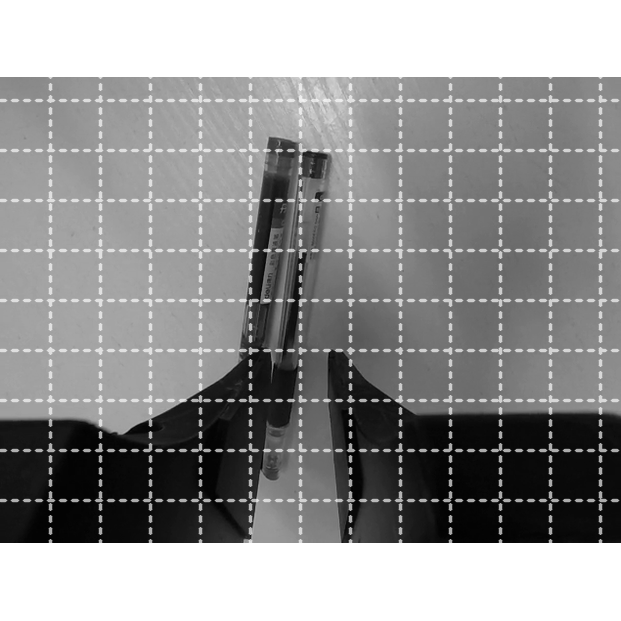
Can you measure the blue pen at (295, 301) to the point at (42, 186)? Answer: approx. 11 cm
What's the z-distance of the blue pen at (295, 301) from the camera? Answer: approx. 15 cm
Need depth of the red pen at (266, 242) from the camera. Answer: approx. 14 cm
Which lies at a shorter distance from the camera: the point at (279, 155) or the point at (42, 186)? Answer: the point at (279, 155)
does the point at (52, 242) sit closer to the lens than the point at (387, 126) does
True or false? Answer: false
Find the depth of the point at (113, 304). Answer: approx. 17 cm
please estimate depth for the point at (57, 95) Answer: approx. 13 cm
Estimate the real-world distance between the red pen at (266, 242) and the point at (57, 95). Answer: approx. 9 cm
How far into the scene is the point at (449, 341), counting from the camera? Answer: approx. 15 cm
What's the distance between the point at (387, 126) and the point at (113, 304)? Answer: approx. 13 cm
